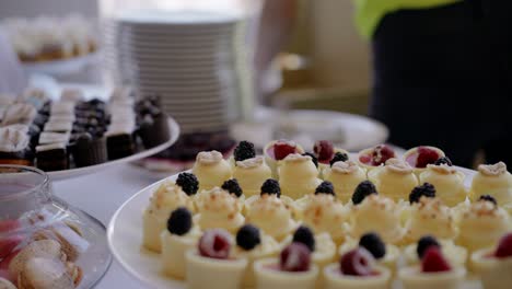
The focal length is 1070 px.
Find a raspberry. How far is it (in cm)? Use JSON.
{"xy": [357, 263], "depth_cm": 68.3}
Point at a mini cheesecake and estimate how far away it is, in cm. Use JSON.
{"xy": [394, 180], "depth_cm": 81.4}
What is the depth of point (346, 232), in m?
0.75
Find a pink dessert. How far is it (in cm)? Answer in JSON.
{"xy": [376, 155], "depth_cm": 87.4}
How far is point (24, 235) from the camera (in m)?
0.81
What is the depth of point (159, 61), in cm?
124.5
